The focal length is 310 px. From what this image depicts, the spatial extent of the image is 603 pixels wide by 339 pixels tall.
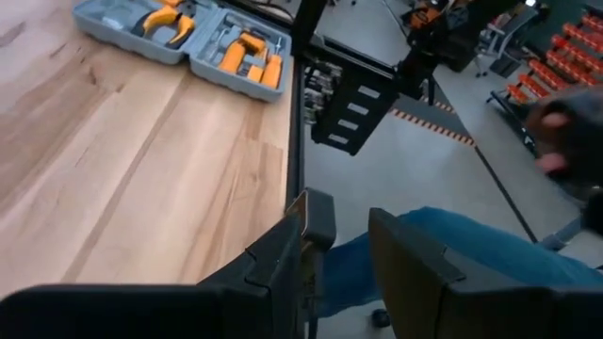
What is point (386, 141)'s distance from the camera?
2041 millimetres

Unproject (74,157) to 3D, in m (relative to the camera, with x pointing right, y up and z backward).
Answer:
(-0.183, 0.012, -0.242)

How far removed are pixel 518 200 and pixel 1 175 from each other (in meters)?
2.712

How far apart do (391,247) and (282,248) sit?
0.030 meters

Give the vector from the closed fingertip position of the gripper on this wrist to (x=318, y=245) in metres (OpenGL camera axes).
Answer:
(0.001, -0.036, -0.120)

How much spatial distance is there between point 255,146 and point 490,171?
2573mm

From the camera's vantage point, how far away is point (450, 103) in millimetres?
3165

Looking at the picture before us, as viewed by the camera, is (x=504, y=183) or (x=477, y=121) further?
(x=477, y=121)

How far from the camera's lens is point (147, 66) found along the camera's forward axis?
0.360 m

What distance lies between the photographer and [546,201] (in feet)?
7.953

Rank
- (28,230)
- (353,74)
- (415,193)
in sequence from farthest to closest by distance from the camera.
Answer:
1. (415,193)
2. (353,74)
3. (28,230)

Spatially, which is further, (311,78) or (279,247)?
(311,78)

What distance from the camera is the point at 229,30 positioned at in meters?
0.471

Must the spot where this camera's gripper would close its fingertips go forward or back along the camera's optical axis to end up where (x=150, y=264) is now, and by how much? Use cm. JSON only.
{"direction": "forward", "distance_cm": 10.2}

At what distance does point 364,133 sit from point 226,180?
468 mm

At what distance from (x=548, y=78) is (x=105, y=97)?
3.800m

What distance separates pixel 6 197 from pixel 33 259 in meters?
0.053

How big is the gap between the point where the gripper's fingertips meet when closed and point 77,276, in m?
0.177

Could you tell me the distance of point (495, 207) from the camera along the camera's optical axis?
2013 mm

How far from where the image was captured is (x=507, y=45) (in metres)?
4.229

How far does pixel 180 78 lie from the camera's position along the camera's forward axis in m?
0.371

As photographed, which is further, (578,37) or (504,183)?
(578,37)

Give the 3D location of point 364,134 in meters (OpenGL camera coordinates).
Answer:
(0.138, 0.088, -0.700)

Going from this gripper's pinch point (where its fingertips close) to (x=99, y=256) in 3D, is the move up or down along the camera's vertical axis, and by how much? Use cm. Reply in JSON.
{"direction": "down", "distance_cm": 3.7}

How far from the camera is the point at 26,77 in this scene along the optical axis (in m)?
0.276

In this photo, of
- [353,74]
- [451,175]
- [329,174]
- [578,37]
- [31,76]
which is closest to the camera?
[31,76]

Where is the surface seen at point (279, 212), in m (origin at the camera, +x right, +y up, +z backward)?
(-0.024, -0.038, -0.292)
